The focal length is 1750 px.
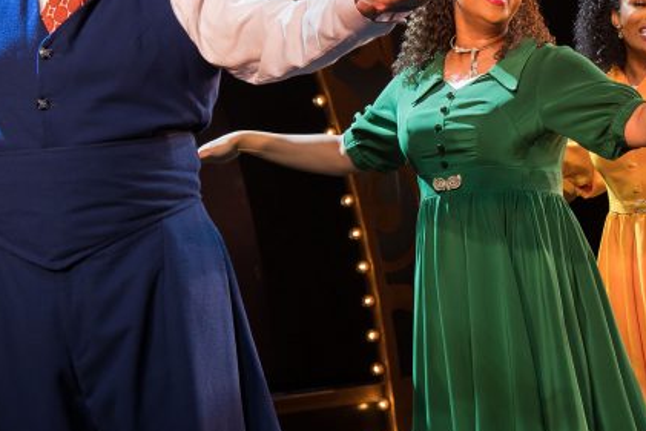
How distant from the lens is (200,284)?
2754mm

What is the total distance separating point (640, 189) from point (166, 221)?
4.83 feet

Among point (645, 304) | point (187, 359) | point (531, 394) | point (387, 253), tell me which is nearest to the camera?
point (187, 359)

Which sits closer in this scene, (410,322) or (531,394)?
(531,394)

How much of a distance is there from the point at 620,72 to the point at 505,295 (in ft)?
3.30

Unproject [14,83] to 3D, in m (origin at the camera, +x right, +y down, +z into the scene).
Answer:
(-0.49, -0.21, 2.79)

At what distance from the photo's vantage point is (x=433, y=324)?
3.35 meters

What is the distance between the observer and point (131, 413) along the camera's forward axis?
2.73 metres

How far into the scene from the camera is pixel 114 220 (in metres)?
2.73

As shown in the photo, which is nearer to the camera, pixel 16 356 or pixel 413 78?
pixel 16 356

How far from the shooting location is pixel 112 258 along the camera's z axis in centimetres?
273

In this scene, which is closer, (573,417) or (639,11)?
(573,417)

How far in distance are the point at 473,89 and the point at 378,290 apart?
10.3 ft

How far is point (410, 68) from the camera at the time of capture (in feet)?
11.6

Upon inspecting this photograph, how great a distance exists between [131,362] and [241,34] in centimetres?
53

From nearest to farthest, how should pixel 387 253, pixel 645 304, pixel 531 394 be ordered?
pixel 531 394
pixel 645 304
pixel 387 253

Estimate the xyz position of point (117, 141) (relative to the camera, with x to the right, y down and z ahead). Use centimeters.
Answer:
(-32, -11, 274)

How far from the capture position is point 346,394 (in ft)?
21.5

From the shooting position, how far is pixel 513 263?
3.27 metres

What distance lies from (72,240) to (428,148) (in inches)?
35.4

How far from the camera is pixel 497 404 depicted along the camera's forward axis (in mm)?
3248

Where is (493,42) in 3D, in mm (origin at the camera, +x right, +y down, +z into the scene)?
(336, -342, 3429)

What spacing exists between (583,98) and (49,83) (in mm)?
1034
